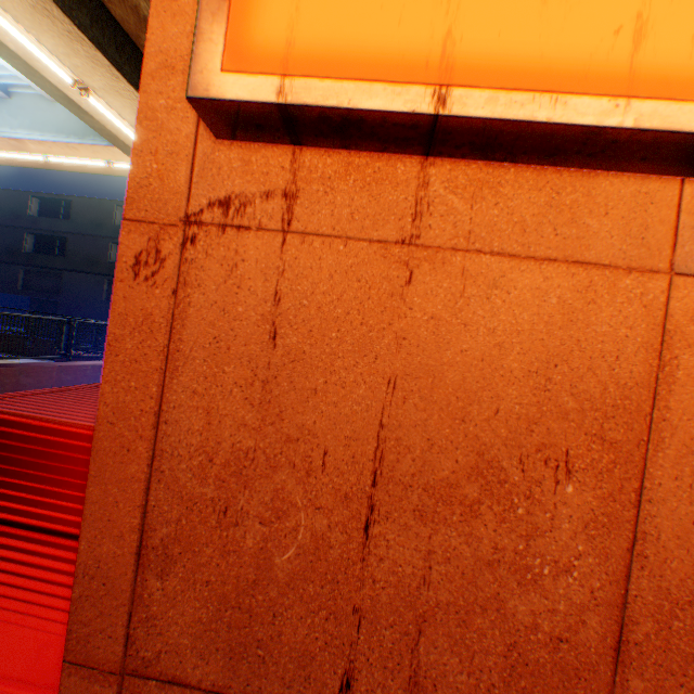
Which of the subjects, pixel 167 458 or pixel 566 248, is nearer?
pixel 566 248

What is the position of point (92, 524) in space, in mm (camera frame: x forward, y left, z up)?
(1157, 848, -591)

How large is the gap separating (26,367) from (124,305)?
10.3 m

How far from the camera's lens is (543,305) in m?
1.03

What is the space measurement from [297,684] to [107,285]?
3337 cm

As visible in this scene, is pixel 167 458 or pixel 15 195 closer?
pixel 167 458

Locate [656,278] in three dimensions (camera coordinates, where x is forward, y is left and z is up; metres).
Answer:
(1.01, -0.90, 0.20)

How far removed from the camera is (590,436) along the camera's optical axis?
102 centimetres

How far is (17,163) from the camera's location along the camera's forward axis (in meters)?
13.0

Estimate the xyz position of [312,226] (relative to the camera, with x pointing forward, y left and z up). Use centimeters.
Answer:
(110, 11, 38)

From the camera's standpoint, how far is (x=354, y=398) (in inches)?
42.6

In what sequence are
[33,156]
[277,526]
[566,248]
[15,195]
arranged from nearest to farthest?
[566,248] < [277,526] < [33,156] < [15,195]

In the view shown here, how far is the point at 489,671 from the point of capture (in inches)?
40.8

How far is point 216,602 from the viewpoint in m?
1.12

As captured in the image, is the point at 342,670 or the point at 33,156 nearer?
the point at 342,670

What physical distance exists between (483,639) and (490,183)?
1.37 metres

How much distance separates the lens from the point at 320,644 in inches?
42.6

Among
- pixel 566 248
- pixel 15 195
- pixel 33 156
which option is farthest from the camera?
pixel 15 195

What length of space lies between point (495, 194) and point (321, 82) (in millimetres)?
581

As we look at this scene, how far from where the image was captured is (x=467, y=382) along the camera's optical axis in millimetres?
1052

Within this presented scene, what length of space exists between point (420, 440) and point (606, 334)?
629 mm

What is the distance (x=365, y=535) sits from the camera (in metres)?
1.07

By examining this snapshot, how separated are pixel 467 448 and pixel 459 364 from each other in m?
0.25
